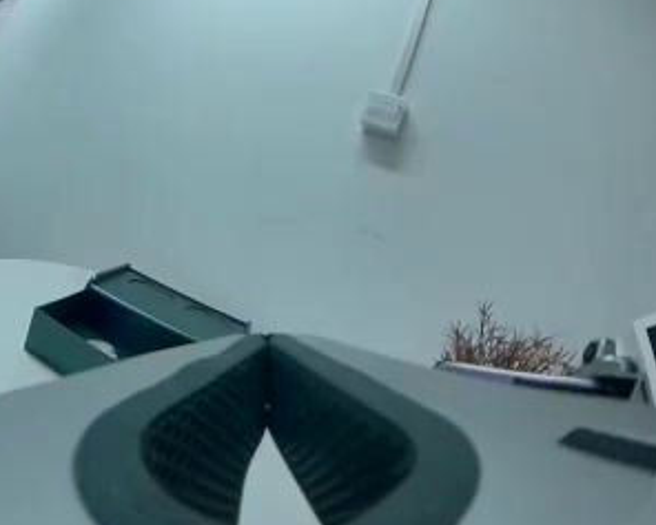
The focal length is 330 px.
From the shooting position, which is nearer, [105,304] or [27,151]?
[105,304]

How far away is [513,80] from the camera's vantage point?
2.202 ft

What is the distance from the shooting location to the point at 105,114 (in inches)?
36.98

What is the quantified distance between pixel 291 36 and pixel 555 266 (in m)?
0.867

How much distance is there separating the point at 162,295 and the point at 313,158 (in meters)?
0.463

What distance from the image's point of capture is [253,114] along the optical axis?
31.77 inches

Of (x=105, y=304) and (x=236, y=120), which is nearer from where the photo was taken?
(x=105, y=304)

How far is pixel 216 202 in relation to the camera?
814mm

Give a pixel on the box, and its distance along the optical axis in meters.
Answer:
(118,320), 0.411 meters

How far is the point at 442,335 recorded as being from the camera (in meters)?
0.692

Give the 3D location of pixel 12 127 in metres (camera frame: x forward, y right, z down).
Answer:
(1.106, -1.557, -0.588)

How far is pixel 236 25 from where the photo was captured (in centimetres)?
83.9

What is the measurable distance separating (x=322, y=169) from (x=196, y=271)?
1.339ft

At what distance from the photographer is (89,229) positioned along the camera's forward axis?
2.992 feet

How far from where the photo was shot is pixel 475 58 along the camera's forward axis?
2.263 feet

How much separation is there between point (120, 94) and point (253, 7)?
573 mm

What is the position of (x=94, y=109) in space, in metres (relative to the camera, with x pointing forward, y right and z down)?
(0.958, -0.869, -0.540)
